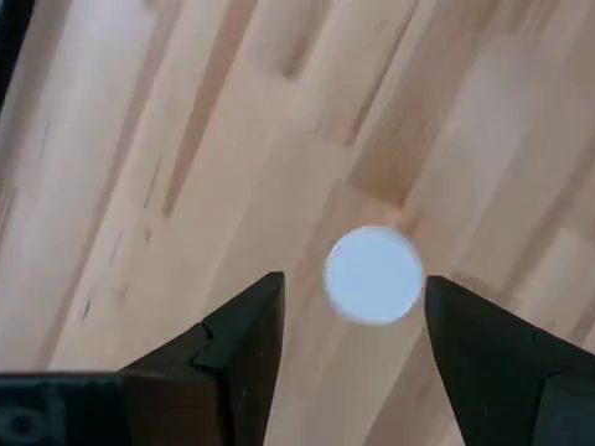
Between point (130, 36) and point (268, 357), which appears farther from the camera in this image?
point (130, 36)

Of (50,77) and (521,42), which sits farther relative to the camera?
(50,77)

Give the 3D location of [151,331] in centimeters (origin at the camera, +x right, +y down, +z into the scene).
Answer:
(-10.1, 7.5, 28.5)

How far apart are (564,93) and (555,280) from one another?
0.365 feet

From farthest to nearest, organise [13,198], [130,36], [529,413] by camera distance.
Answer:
[13,198], [130,36], [529,413]

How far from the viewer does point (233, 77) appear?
262 millimetres

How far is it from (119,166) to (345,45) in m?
0.17

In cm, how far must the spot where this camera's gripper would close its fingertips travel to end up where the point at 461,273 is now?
15.8

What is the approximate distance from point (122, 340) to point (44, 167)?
0.13m

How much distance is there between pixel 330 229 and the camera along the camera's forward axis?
256mm

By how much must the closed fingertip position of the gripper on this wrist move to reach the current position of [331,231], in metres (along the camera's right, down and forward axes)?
(0.004, -0.015, 0.148)

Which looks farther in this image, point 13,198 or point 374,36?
point 13,198

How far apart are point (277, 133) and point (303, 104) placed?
0.080 ft

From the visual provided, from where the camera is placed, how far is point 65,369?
0.30 metres

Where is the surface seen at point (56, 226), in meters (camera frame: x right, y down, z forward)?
(-0.170, 0.002, 0.294)

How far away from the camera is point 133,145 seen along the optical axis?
279mm

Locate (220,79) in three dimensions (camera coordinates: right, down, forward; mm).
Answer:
(-50, -93, 264)

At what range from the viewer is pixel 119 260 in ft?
0.94

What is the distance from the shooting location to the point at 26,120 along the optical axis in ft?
0.96

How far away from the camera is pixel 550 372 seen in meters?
0.06

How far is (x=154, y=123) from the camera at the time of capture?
0.901ft

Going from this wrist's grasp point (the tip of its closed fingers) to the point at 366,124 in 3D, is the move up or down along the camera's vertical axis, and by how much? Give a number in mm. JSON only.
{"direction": "up", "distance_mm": 81}

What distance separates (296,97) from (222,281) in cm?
13.0

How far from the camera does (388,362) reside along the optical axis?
0.835ft

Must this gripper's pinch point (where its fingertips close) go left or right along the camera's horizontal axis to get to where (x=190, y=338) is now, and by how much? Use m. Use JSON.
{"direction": "left", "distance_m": 0.036}

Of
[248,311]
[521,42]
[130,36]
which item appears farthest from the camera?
[130,36]

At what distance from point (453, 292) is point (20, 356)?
33.3cm
